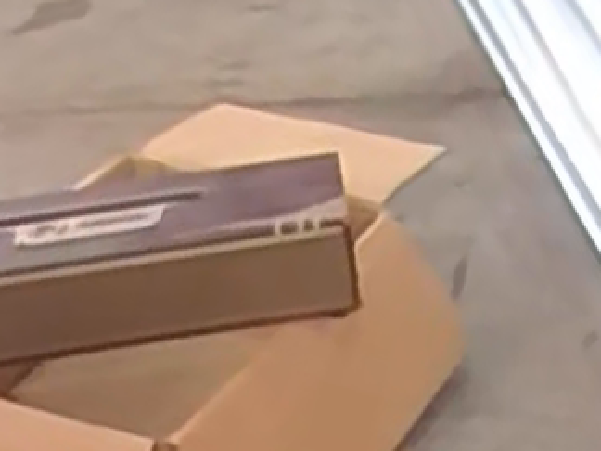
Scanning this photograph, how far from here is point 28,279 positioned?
0.997 m

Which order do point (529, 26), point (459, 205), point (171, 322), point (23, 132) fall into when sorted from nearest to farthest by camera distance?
point (171, 322) < point (459, 205) < point (529, 26) < point (23, 132)

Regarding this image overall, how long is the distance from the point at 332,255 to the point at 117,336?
6.82 inches

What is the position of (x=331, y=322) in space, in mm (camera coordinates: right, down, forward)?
(24, 74, 1013)

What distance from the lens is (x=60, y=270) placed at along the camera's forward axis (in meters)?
1.000

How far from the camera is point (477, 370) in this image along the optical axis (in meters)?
1.096

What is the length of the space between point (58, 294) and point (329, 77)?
0.805 metres

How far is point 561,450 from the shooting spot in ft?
3.368

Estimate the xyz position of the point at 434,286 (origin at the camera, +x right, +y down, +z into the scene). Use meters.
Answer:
(0.113, 0.052, 1.098)

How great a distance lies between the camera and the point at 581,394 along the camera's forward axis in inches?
42.42

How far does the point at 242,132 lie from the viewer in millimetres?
1364

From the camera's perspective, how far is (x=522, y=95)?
1.502 meters

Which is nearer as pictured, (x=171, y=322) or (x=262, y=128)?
(x=171, y=322)

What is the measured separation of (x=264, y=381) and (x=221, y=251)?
108mm

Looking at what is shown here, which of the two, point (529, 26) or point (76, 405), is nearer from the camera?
point (76, 405)

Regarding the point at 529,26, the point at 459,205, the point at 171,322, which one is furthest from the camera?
the point at 529,26

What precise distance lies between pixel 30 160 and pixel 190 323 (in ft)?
2.189

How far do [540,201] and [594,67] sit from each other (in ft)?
0.481

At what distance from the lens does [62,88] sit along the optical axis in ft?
5.877

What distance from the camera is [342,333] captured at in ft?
3.346

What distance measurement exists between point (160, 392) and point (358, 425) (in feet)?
0.506

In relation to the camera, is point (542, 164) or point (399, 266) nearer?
point (399, 266)

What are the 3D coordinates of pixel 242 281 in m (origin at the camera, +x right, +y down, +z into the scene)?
(-0.043, 0.041, 0.995)
